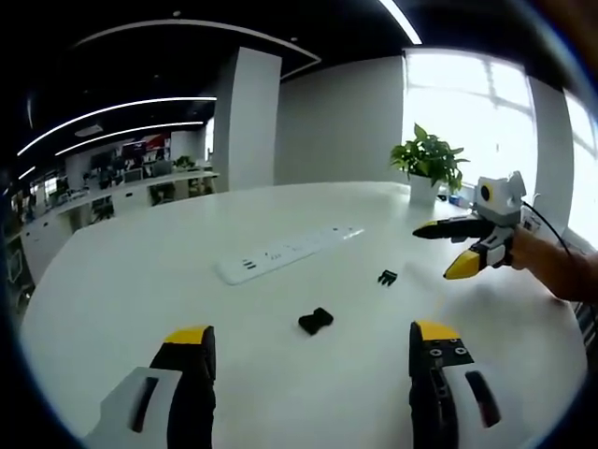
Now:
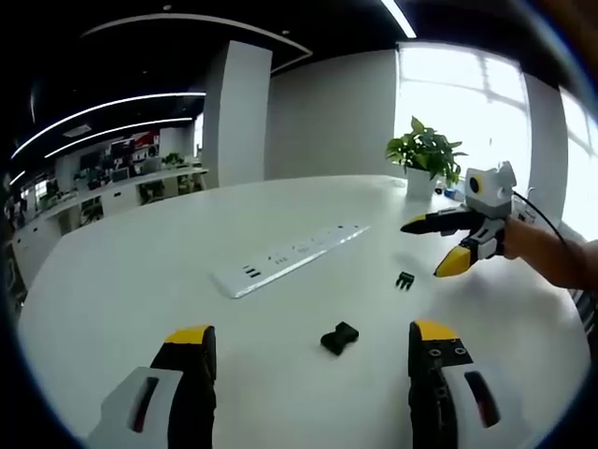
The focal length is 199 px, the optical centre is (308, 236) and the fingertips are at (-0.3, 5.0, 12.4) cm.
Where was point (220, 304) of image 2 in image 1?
[219, 292]
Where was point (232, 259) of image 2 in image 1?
[233, 253]
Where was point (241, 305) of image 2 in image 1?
[239, 292]
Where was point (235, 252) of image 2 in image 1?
[237, 248]
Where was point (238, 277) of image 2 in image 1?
[237, 268]
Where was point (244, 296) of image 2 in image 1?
[242, 283]
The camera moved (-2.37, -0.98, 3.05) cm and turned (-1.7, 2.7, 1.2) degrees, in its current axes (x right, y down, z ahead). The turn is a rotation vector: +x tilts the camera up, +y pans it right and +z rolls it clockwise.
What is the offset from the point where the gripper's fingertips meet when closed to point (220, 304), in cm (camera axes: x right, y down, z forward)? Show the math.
Same point in image 1: (219, 292)
Lens distortion: too large to triangulate
Depth by eye ≈ 17.3 cm
Right of the camera ≈ -8.7 cm
Down from the camera ≈ 6.6 cm
Offset = (right, down, depth) - fingertips = (-8.7, 6.6, 17.3) - (-0.3, 5.0, 12.4) = (-8.4, 1.6, 4.9) cm
Would the fingertips close on that exact spot? no
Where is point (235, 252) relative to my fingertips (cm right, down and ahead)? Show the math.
Same point in image 1: (237, 248)
Lens distortion: small
Without the rotation = (237, 248) rotated by (1.7, -2.7, -1.2) degrees = (227, 244)
Shift in x = 227 - 235 = -8 px, too small to triangulate
Depth by eye ≈ 27.0 cm
Right of the camera ≈ -10.4 cm
Down from the camera ≈ 2.2 cm
Offset = (right, down, depth) - fingertips = (-10.4, 2.2, 27.0) - (-0.3, 5.0, 12.4) = (-10.1, -2.8, 14.6) cm
Would the fingertips close on that exact spot? no
